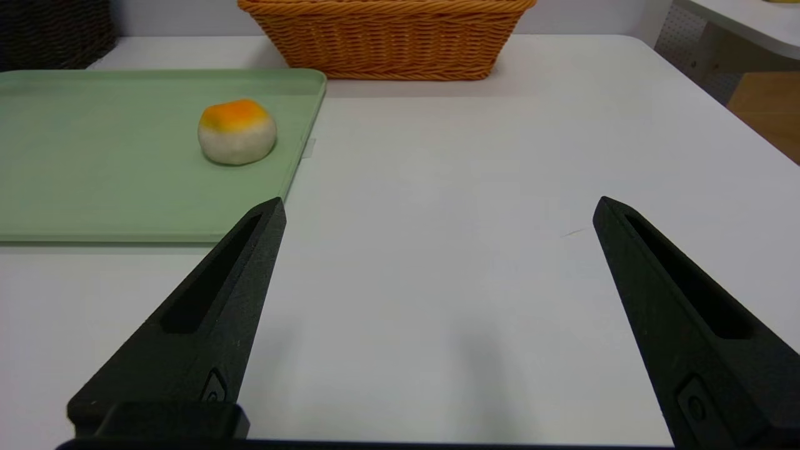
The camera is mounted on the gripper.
the bun_width: 61 millimeters
distance camera to the green tray: 342 millimeters
the green tray seen at column 94, row 157 / the bun seen at column 237, row 132 distance: 137 millimeters
